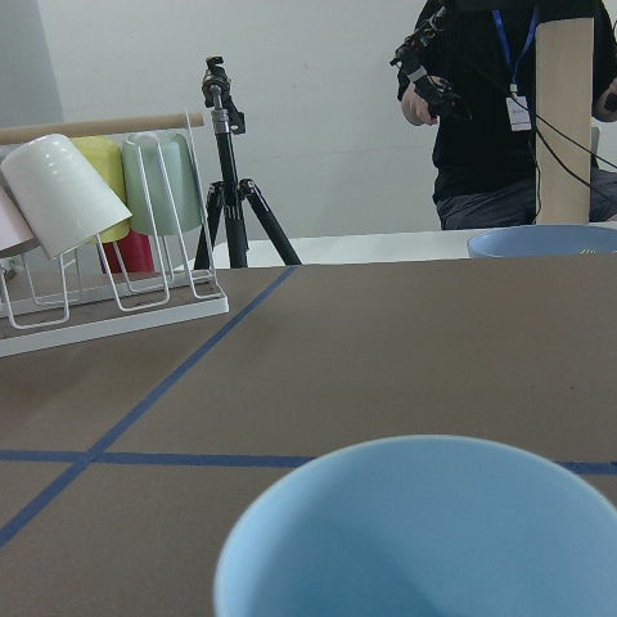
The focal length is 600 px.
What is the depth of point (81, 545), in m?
0.25
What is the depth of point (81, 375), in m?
0.43
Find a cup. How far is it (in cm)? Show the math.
Location: (160, 170)
Edges: (156, 131), (168, 234)
Size in the image = sqrt((168 - 156)^2 + (234 - 131)^2) = 104 px
True size ≈ 9.0 cm
Depth = focal length * true size / size in the image = 600 * 9.0 / 104 = 51.9 cm
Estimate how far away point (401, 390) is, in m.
0.36
